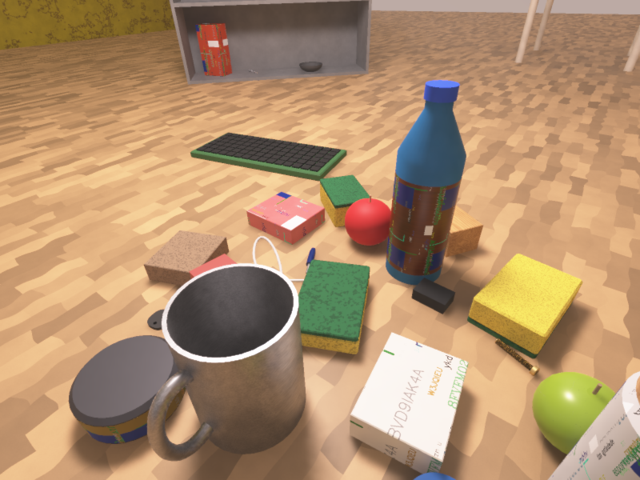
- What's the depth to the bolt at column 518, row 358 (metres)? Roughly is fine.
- ~0.34 m
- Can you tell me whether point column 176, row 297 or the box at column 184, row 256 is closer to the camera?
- point column 176, row 297
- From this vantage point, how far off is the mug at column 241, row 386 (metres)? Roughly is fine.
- ~0.23 m
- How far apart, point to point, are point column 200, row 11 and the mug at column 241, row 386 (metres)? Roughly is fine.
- ~1.53 m
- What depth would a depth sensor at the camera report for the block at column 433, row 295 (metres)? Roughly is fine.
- ~0.39 m
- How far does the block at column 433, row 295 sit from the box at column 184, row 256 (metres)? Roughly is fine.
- ~0.30 m
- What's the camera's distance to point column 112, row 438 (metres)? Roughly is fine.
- ~0.28 m
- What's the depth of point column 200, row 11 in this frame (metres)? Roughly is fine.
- ~1.35 m
